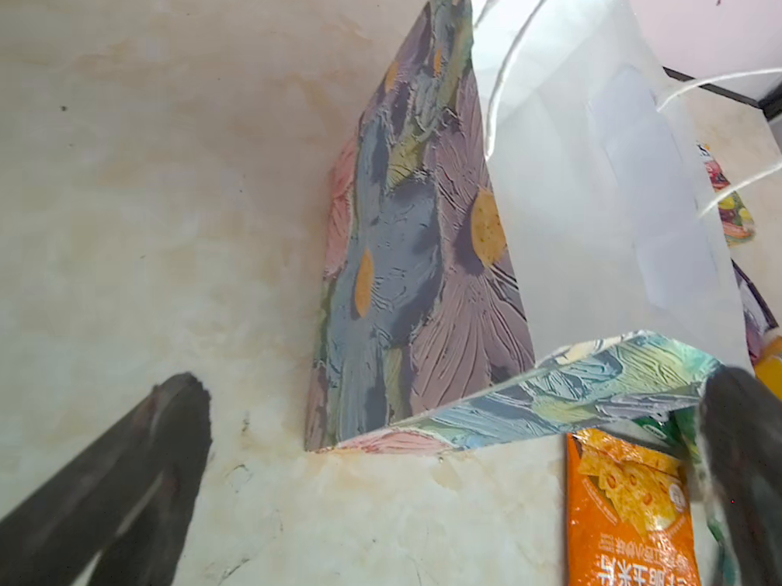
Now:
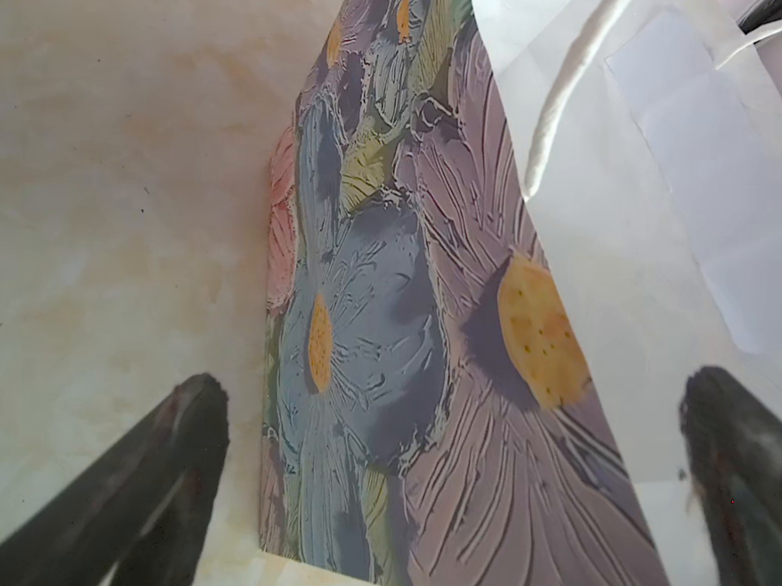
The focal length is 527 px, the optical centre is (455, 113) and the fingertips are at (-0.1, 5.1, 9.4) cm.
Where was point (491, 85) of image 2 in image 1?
[476, 98]
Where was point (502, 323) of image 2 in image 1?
[471, 230]
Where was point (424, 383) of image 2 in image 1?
[429, 286]
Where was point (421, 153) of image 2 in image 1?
[440, 144]
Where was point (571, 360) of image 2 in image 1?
[499, 237]
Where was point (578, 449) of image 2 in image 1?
[499, 282]
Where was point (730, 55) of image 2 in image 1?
[666, 101]
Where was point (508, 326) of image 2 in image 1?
[473, 230]
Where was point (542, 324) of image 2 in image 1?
[488, 222]
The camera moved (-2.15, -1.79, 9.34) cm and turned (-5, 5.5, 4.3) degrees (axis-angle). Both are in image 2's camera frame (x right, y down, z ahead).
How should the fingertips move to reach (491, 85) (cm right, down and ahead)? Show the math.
In image 1: (476, 98)
Lens distortion: small
Corrected for the turn = (476, 98) rotated by (5, -5.5, -4.3) degrees = (422, 52)
Parallax in x = 422 - 491 = -69 px
Pixels from centre = 422 - 455 = -33 px
Depth = (focal length · move right - pixels from centre · move ahead) / parallax = (527 · (-2.15) - (-33) · 9.34) / (-69) = (-1133.05 - (-308.22)) / (-69) = -824.83 / (-69) = 12.0 cm
Right of the camera = (x - centre x) · depth / focal length = (491 - 455) · 12.0 / 527 = 0.8 cm
Down from the camera = (y - centre y) · depth / focal length = (85 - 113) · 12.0 / 527 = -0.6 cm
From the fingertips = (right, down, depth) - fingertips = (0.8, -0.6, 12.0) - (-0.1, 5.1, 9.4) = (0.9, -5.7, 2.6) cm
If I closed now, would that point be between the fingertips? no
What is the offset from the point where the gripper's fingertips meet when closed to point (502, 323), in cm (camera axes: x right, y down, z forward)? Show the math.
In image 1: (471, 230)
Lens distortion: small
Corrected for the turn = (471, 230) rotated by (5, -5.5, -4.3) degrees = (427, 183)
Parallax in y = 183 - 323 = -140 px
Pixels from centre = 183 - 113 = 70 px
Depth = (focal length · move down - pixels from centre · move ahead) / parallax = (527 · (-1.79) - 70 · 9.34) / (-140) = (-943.33 - 653.8) / (-140) = -1597.13 / (-140) = 11.4 cm
Right of the camera ≈ 1.0 cm
Down from the camera ≈ 4.2 cm
From the fingertips = (right, down, depth) - fingertips = (1.0, 4.2, 11.4) - (-0.1, 5.1, 9.4) = (1.1, -0.9, 2.0) cm
If I closed now, would that point be between the fingertips? no
